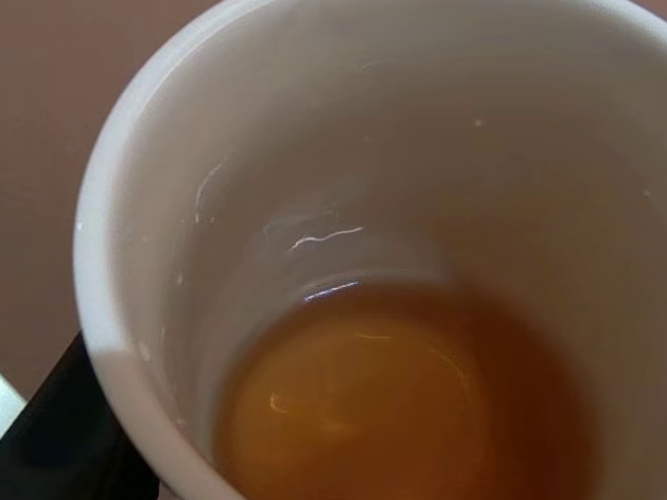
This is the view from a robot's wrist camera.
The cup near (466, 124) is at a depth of 0.13 m.
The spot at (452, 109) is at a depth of 0.12 m.
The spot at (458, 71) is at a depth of 0.12 m.
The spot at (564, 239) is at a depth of 0.13 m.
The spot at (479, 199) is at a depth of 0.14 m.
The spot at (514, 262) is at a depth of 0.14 m.
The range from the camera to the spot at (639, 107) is 0.11 m.
